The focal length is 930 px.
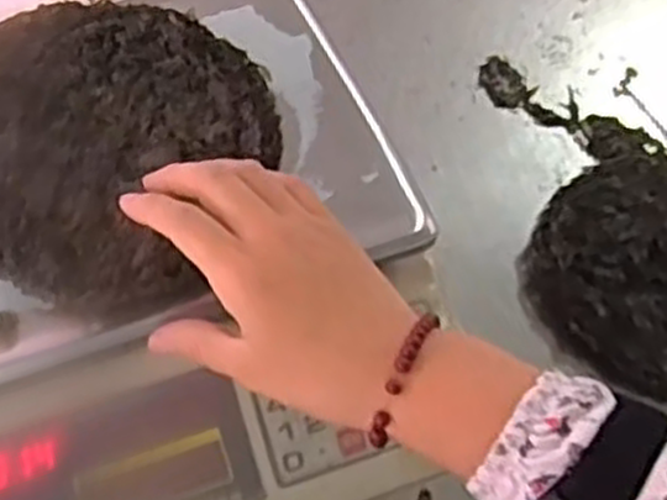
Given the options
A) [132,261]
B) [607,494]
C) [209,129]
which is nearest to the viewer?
[607,494]

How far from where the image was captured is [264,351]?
1.307 feet

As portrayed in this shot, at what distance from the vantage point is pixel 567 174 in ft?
2.96

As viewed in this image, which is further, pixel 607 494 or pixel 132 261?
pixel 132 261

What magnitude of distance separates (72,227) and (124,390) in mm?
93

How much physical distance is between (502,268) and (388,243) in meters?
0.36

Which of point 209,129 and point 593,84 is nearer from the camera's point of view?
point 209,129

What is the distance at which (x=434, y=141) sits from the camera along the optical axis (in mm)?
931

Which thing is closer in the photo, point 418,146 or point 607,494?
point 607,494

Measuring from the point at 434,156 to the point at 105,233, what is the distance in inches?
19.76

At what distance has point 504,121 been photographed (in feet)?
3.09

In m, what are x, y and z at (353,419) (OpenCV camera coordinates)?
(0.005, 0.066, 0.393)

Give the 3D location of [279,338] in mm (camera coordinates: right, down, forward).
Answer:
(-24, 36, 392)

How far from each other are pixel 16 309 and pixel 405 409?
205 millimetres

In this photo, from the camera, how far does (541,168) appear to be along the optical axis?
2.976ft

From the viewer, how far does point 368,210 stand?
526 millimetres

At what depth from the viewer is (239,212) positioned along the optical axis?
0.41 m

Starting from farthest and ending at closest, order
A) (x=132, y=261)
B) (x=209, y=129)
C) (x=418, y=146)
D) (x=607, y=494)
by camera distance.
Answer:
(x=418, y=146)
(x=209, y=129)
(x=132, y=261)
(x=607, y=494)

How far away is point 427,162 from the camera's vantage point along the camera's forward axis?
0.92m

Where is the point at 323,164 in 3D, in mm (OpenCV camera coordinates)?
(-8, -48, 534)

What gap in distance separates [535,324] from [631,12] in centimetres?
38.2

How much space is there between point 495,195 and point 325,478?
423mm

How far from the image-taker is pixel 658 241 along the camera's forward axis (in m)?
0.86
